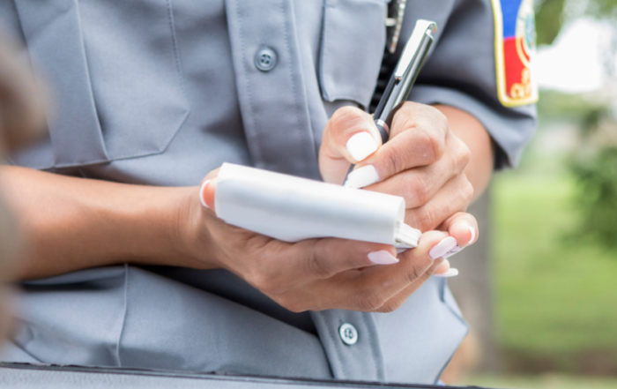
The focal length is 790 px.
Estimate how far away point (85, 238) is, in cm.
44.2
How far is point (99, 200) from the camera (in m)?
0.442
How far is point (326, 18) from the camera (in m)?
0.472
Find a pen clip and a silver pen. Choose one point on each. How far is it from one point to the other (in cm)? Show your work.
Pen clip: at (414, 46), depth ≈ 42.8 cm
Silver pen: at (402, 78), depth ≈ 42.6 cm
Gap in the image plane ≈ 1.9 cm
Depth gap = 42.8 − 42.6 = 0.2 cm
Total distance = √(gap in the image plane² + depth gap²) = √(1.9² + 0.2²) = 1.9 cm
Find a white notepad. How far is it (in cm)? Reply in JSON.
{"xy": [308, 209], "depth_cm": 33.0}
